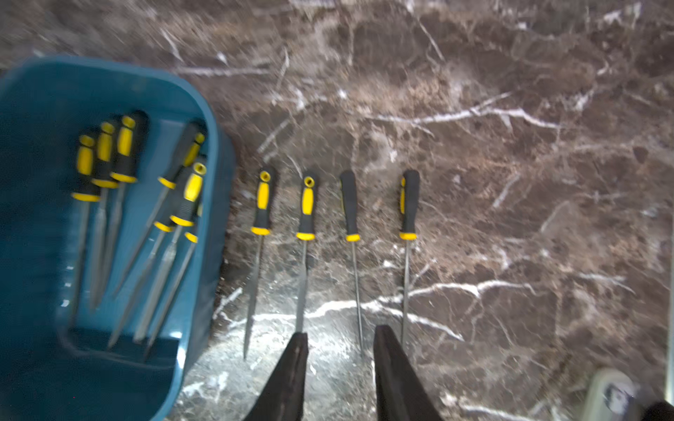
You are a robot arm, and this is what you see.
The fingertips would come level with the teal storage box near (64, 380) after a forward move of 52 mm.
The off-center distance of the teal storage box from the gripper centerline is 227 mm left.
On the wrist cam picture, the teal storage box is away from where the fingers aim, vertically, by 118 mm down.
